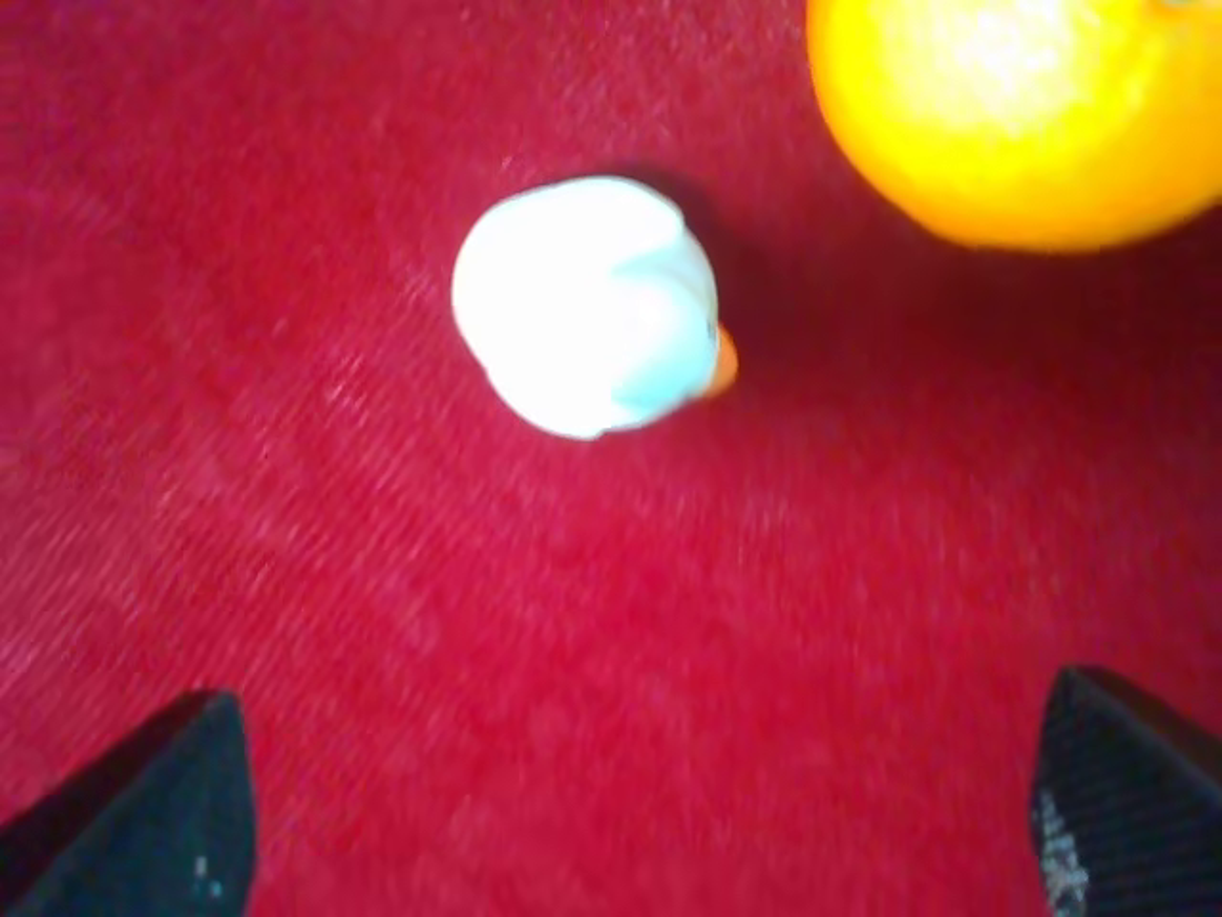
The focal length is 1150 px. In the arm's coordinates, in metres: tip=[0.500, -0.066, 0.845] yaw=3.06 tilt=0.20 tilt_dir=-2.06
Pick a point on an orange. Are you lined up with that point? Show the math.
Orange: pixel (1045, 125)
Going straight down, the gripper lands at: (590, 489)
Gap right in the picture ≈ 0.059 m
Gap up in the picture ≈ 0.066 m
Picture right, in the arm's axes = (cos(yaw), sin(yaw)) = (cos(3.06), sin(3.06)) = (-0.997, 0.082)
Picture up, in the arm's axes = (-sin(yaw), cos(yaw)) = (-0.082, -0.997)
Move = gap right * picture right + gap up * picture up = 0.059 * (-0.997, 0.082) + 0.066 * (-0.082, -0.997) = (-0.064, -0.061) m
Goal = tip + move = (0.500, -0.066) + (-0.064, -0.061) = (0.436, -0.127) m
Distance to move = sqrt((-0.064)^2 + (-0.061)^2) = 0.088 m
Lined up (within 0.02 m)? 0.088 >= 0.02, so no
